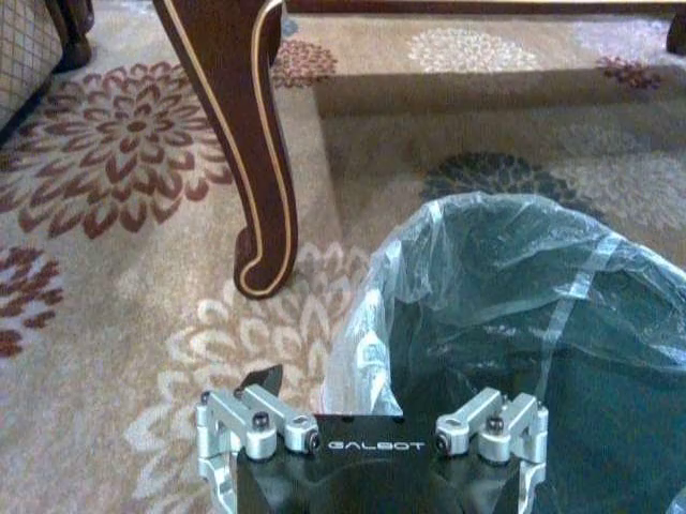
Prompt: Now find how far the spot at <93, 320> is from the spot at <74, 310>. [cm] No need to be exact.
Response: 4 cm

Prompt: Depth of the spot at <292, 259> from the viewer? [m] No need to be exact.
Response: 0.53 m

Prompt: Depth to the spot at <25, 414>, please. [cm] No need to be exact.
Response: 41 cm

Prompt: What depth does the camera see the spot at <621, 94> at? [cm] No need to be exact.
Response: 98 cm

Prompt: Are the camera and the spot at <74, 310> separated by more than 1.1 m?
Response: no

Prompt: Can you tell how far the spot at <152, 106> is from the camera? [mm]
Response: 828 mm

